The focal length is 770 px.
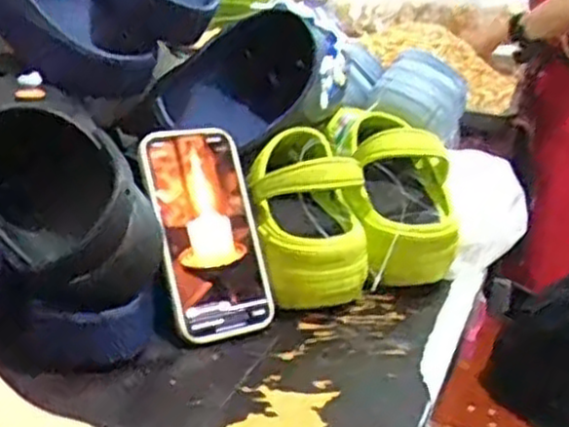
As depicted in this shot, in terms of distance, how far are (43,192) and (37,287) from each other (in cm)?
7.2

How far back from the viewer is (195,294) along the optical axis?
1.914 feet

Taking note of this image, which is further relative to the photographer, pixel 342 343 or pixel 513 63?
pixel 513 63

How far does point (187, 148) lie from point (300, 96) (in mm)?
170

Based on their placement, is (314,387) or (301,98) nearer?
(314,387)

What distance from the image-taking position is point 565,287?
1.242 m

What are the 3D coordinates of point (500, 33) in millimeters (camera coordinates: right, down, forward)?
(438, -365, 1559)

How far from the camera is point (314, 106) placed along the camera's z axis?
751 mm

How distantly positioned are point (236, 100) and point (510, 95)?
0.800 meters

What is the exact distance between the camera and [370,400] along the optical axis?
1.784ft

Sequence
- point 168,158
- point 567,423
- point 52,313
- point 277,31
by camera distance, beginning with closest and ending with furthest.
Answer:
point 52,313
point 168,158
point 277,31
point 567,423

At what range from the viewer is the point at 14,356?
0.552 m

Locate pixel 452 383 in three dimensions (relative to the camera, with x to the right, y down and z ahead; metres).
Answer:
(0.278, 0.282, 1.273)

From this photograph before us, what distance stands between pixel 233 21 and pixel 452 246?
27.8cm

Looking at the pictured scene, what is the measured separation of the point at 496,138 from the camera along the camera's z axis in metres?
1.363

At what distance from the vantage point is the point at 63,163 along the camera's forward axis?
55.7 cm

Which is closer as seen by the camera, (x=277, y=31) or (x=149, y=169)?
(x=149, y=169)

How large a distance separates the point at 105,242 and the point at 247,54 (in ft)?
0.851

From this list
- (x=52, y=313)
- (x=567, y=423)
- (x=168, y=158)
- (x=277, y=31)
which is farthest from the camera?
(x=567, y=423)

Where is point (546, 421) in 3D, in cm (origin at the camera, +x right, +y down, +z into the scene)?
(50.0, 39.8, 146.7)

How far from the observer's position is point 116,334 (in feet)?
1.783

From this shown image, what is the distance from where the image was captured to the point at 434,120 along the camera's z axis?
831mm

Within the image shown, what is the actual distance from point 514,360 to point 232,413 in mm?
952
